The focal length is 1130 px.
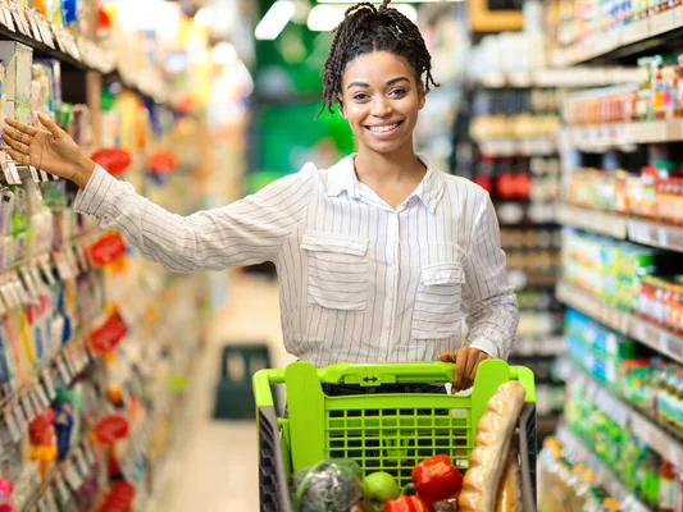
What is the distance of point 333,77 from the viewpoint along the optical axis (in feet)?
9.16

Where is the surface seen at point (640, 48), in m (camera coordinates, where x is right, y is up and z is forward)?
(1.24, 0.86, 4.69)

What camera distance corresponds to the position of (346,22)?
9.04ft

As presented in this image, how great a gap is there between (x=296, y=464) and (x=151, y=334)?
13.4 ft

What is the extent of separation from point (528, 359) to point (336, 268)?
520 cm

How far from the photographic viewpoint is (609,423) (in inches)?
200

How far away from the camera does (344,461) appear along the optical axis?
86.2 inches

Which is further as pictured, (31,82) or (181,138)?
(181,138)

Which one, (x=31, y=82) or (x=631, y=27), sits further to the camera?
(x=631, y=27)

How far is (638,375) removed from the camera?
460 centimetres

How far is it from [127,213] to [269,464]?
0.68 m

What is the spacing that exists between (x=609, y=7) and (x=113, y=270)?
2.36 metres

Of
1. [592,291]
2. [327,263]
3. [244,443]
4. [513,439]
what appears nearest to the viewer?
[513,439]

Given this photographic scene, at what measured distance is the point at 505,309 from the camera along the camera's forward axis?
9.40ft

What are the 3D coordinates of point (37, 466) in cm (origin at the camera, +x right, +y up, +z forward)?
(-93, -65, 348)

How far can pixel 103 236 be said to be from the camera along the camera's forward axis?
4589 mm

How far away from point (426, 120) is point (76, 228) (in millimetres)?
7950

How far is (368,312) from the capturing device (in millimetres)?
2724

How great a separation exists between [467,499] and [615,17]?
3005mm

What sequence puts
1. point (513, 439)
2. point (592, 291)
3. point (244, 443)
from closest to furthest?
point (513, 439)
point (592, 291)
point (244, 443)

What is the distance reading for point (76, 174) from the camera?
2487 millimetres

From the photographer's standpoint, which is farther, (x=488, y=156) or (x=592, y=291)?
(x=488, y=156)

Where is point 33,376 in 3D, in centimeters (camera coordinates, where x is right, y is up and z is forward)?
(-93, -37, 345)
